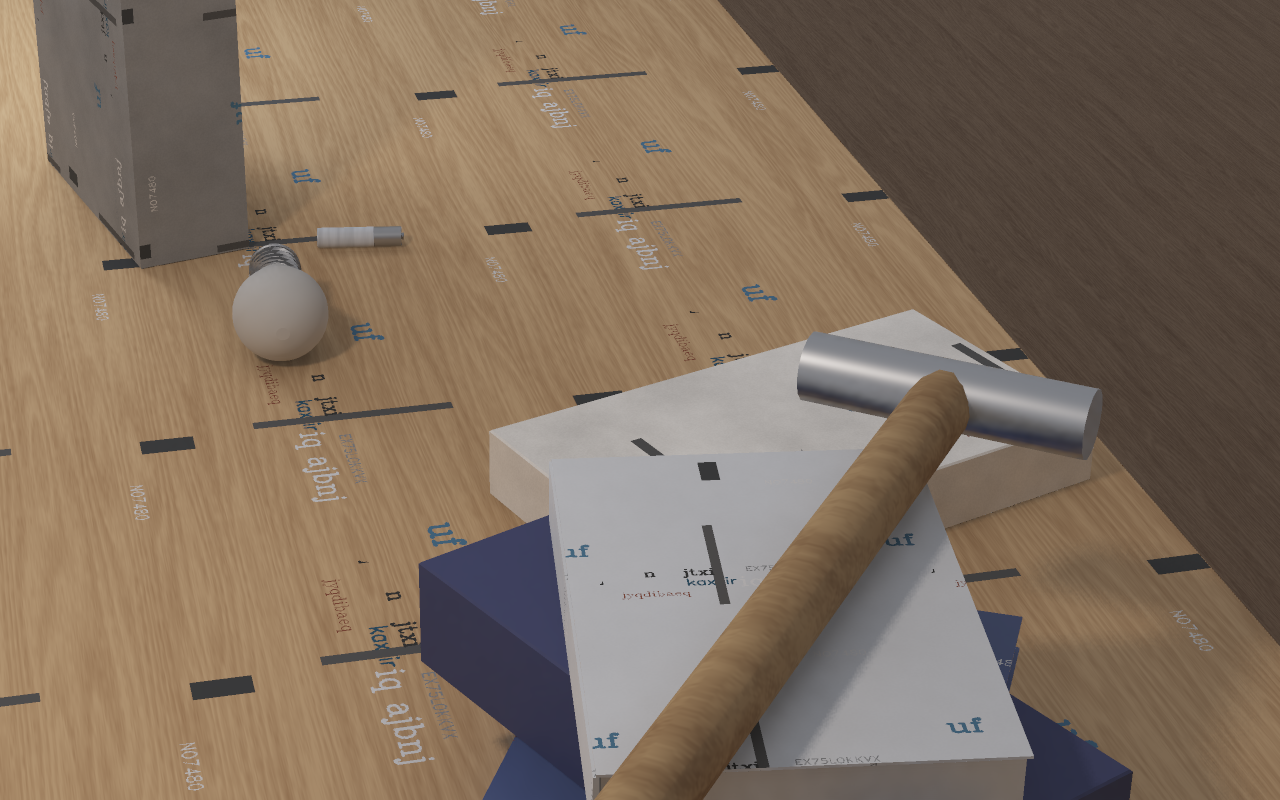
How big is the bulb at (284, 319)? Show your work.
Physical span ≈ 4.7 cm
Edge pixels: (249, 271), (308, 351)
Span in pixels = √((308 - 249)² + (351 - 271)²) = 99 px
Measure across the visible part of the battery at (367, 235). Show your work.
Physical span ≈ 4.5 cm
Edge pixels: (317, 237), (403, 235)
Span in pixels = √((403 - 317)² + (237 - 235)²) = 86 px
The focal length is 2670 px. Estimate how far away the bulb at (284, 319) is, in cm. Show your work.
Distance from the camera = focal length × physical span / span in pixels = 2670 × 4.7 / 99 = 126.8 cm
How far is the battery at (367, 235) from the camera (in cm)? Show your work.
Distance from the camera = focal length × physical span / span in pixels = 2670 × 4.5 / 86 = 139.7 cm
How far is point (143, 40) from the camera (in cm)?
131.7
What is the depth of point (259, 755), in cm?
99.3
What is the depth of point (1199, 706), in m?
1.032
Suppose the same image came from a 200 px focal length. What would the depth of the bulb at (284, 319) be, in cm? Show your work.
Distance from the camera = focal length × physical span / span in pixels = 200 × 4.7 / 99 = 9.5 cm
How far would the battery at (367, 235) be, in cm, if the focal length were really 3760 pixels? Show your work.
Distance from the camera = focal length × physical span / span in pixels = 3760 × 4.5 / 86 = 196.7 cm
